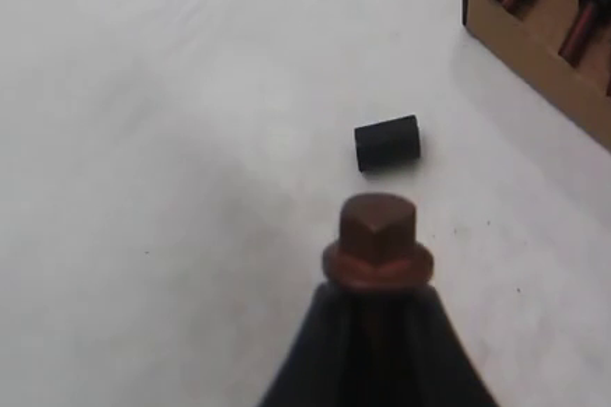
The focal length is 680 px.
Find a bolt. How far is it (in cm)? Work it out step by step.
Location: (376, 255)
Opposite edges: (378, 193), (378, 290)
Size in the image = 290 - 193 = 97 px
Real size ≈ 1.6 cm
Depth = focal length × real size / size in the image = 680 × 1.6 / 97 = 11.2 cm
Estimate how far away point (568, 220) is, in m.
0.299
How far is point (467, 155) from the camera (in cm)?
31.3
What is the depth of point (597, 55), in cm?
32.6
